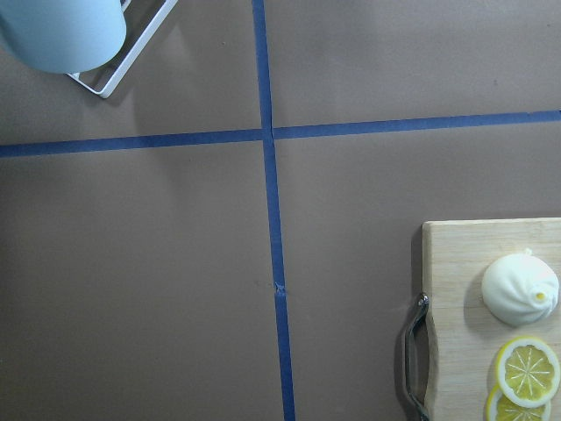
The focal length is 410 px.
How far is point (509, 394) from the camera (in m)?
0.342
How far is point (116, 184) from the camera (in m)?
0.344
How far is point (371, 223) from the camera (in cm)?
35.8
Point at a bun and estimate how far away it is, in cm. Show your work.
Pixel: (521, 288)
Edges: (508, 254), (531, 322)
Span in the image = √((531 - 508)² + (322 - 254)²) = 72 px
Real span ≈ 5.6 cm
Depth = focal length · real span / span in the image = 410 · 5.6 / 72 = 31.9 cm
